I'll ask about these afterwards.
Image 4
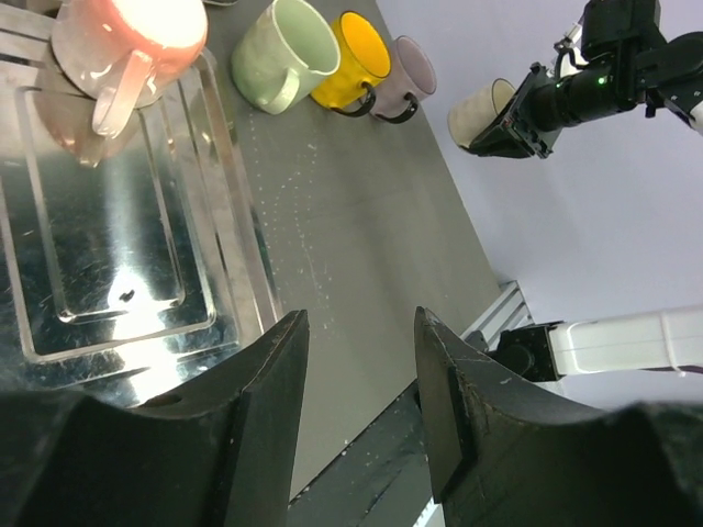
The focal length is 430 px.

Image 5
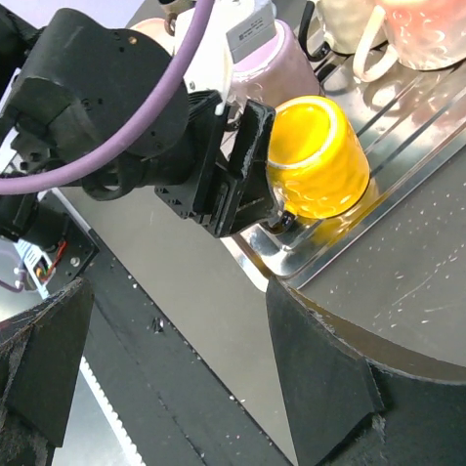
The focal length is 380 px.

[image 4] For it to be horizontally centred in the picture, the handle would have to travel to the right.
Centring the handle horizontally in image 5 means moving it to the left.
